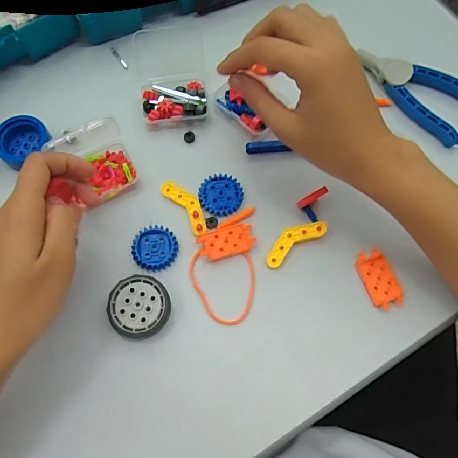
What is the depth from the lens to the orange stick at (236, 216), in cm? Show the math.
Edges: (217, 228), (255, 208)
True span parallel to the image plane ~ 3.9 cm
Span in pixels = sqrt((255 - 217)**2 + (228 - 208)**2) = 43 px
Focal length ~ 390 px
Depth = focal length * true span / span in pixels = 390 * 3.9 / 43 = 35.4 cm
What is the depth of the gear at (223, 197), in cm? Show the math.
Edges: (198, 195), (244, 195)
True span parallel to the image plane ~ 4.2 cm
Span in pixels = 244 - 198 = 46 px
Depth = focal length * true span / span in pixels = 390 * 4.2 / 46 = 35.6 cm
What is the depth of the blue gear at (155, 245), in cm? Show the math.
Edges: (131, 248), (179, 248)
True span parallel to the image plane ~ 4.1 cm
Span in pixels = 179 - 131 = 48 px
Depth = focal length * true span / span in pixels = 390 * 4.1 / 48 = 33.3 cm
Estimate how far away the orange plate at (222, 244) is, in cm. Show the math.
Edges: (200, 254), (256, 239)
True span parallel to the image plane ~ 5.0 cm
Span in pixels = sqrt((256 - 200)**2 + (254 - 239)**2) = 58 px
Depth = focal length * true span / span in pixels = 390 * 5.0 / 58 = 33.6 cm
